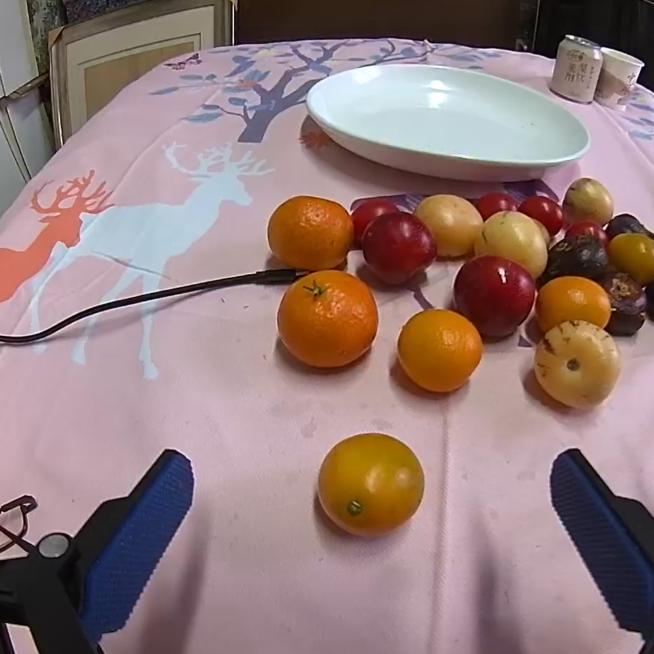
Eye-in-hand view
**Question:** Width of the small orange citrus fruit near (327, 316) greater than 9 centimetres?
**Answer:** no

**Question:** Which is closer: the paper cup, the small orange citrus fruit near (327, 316)? Tell me briefly.
**Answer:** The small orange citrus fruit is closest.

**Question:** Report the depth value at the white plate. Tell me briefly.
**Answer:** It's about 37.9 centimetres away.

